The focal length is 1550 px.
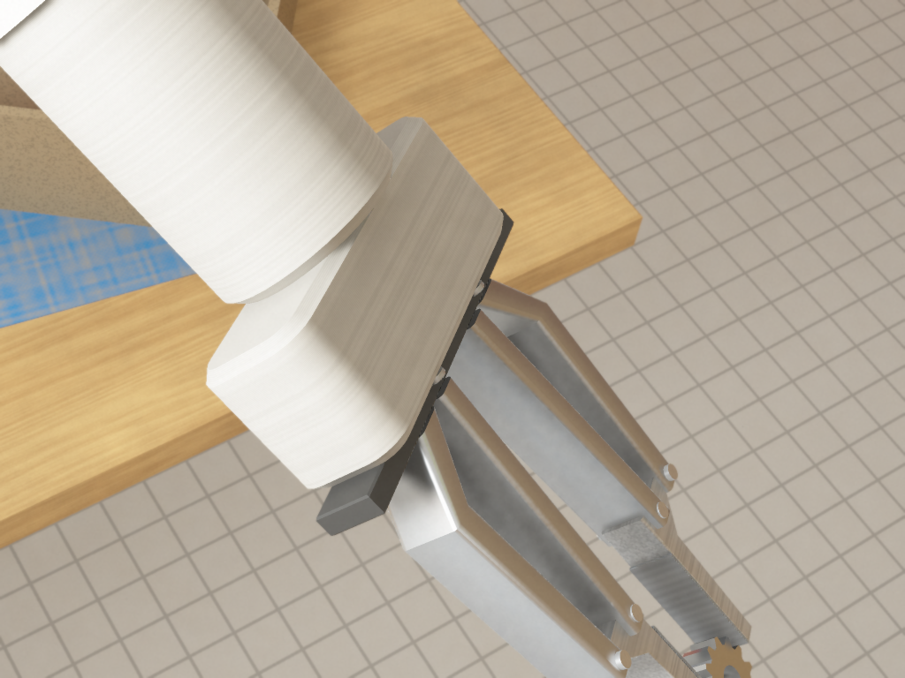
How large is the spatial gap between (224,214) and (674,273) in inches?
65.85

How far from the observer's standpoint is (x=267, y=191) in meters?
0.33

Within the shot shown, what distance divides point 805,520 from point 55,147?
48.04 inches

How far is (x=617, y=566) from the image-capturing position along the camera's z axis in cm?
172.8

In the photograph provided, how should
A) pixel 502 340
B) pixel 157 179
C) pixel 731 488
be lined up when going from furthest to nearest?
pixel 731 488, pixel 502 340, pixel 157 179

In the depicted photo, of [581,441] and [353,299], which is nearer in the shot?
[353,299]

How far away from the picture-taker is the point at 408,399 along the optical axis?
1.103 ft

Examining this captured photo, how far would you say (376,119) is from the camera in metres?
0.87

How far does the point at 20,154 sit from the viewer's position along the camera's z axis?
77.4cm

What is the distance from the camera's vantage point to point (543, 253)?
2.727ft

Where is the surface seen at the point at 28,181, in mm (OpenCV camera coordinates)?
(-216, -80, 791)

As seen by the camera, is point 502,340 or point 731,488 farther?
point 731,488

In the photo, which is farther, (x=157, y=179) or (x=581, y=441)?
(x=581, y=441)

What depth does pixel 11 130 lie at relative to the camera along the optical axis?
75.9 centimetres

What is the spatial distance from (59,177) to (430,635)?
976mm

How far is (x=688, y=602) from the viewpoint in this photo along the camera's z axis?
419 millimetres

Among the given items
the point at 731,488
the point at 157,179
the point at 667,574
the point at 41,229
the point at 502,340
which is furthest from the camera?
the point at 731,488

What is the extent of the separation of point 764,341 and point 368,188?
163.5 centimetres

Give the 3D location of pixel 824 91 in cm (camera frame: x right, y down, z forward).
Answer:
(52.1, -34.7, 217.7)

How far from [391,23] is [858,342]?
1.17 meters

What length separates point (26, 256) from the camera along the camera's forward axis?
79.6 cm

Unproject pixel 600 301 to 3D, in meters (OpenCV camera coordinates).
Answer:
(0.184, -0.047, 1.932)

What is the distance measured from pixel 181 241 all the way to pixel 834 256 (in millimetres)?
1761
